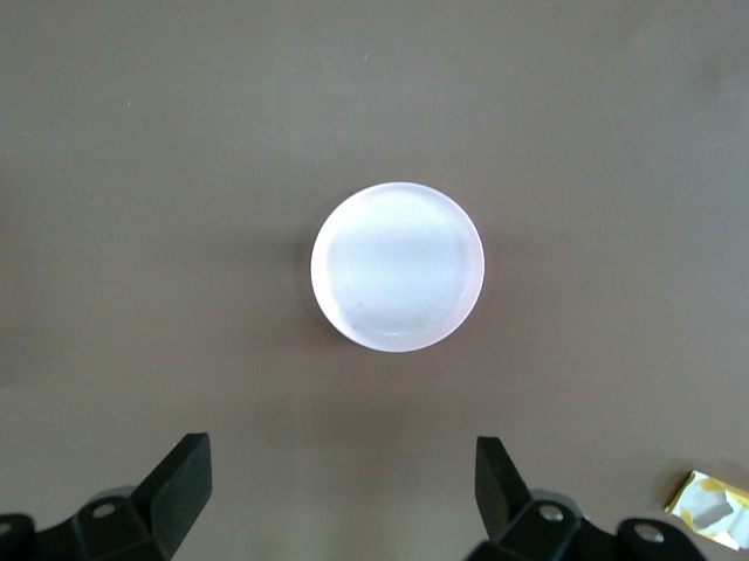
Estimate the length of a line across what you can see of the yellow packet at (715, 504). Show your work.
Real size: about 7.5 cm
Edge pixels: (703, 535), (725, 483)
Size in the image = sqrt((725 - 703)^2 + (535 - 483)^2) = 56 px
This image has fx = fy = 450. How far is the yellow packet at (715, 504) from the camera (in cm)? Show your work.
Depth = focal length * real size / size in the image = 450 * 7.5 / 56 = 60.3 cm
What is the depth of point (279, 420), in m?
0.546
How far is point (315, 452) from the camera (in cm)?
55.9
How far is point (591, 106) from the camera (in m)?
0.467
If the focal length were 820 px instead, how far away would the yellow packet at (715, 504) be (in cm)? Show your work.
Depth = focal length * real size / size in the image = 820 * 7.5 / 56 = 109.8 cm
